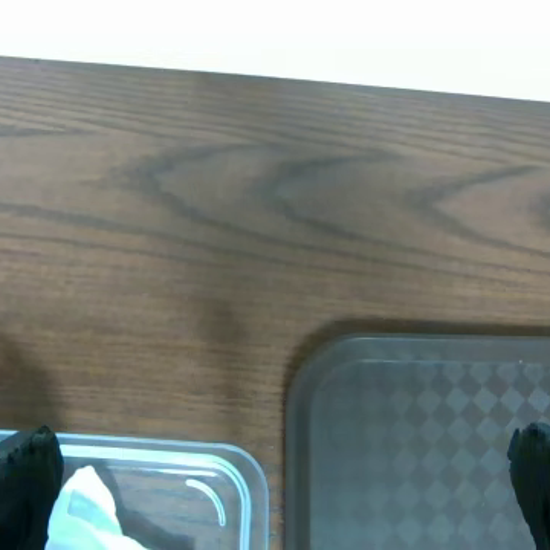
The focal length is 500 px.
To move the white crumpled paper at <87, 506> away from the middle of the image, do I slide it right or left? Left
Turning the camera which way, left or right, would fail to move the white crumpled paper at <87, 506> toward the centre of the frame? Right
